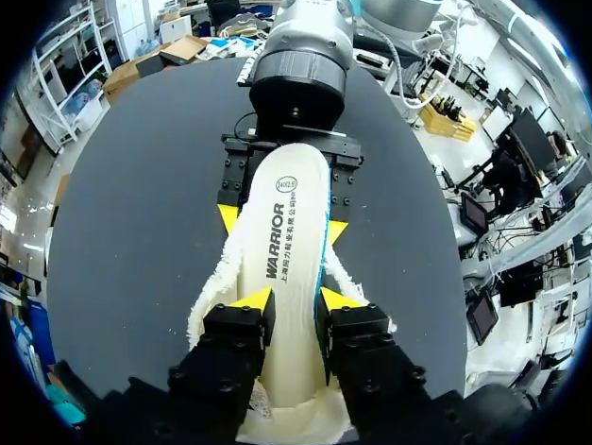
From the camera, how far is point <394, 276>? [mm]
About 193 millimetres.
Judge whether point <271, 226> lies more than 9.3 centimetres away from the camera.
Yes.
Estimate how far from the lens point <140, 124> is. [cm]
It's roughly 24.8 centimetres from the lens.
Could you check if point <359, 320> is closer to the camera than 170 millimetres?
Yes.
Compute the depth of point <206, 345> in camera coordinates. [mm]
It's about 64 millimetres away.
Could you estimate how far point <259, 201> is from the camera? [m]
That's 0.141 metres.
